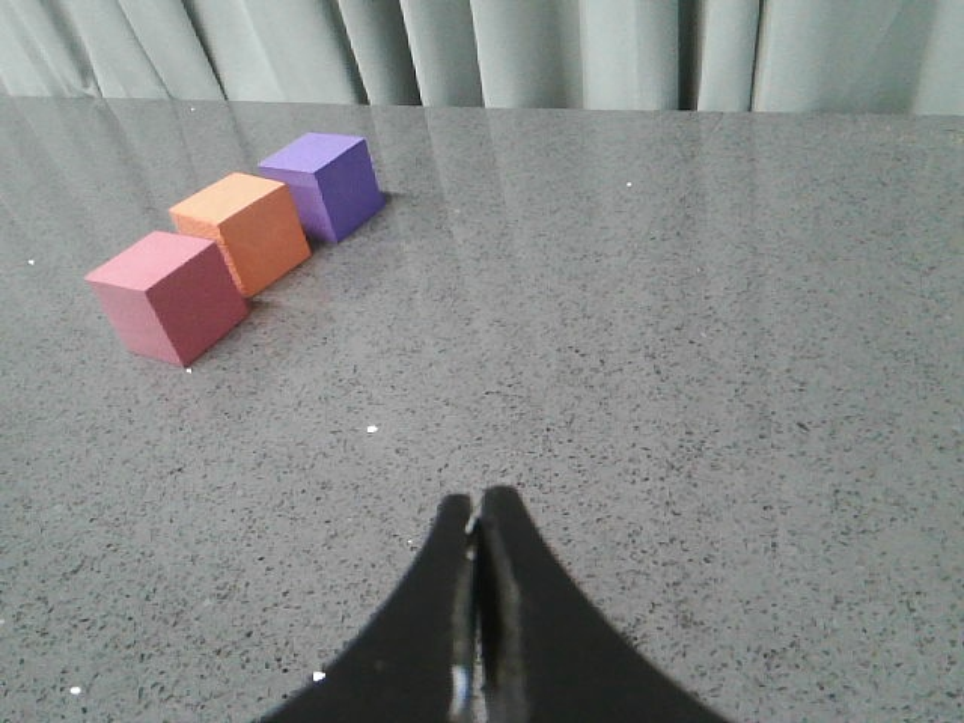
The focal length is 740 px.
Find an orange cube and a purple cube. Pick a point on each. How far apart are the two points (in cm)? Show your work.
Orange cube: pixel (246, 211), depth ≈ 50.6 cm
Purple cube: pixel (326, 169), depth ≈ 54.2 cm
Offset in the image plane ≈ 6.0 cm
Depth offset = 54.2 - 50.6 = 3.6 cm
Total distance = √(offset in the image plane² + depth offset²) = √(6.0² + 3.6²) = 7.0 cm
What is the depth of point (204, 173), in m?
0.730
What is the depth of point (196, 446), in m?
0.410
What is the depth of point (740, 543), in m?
0.303
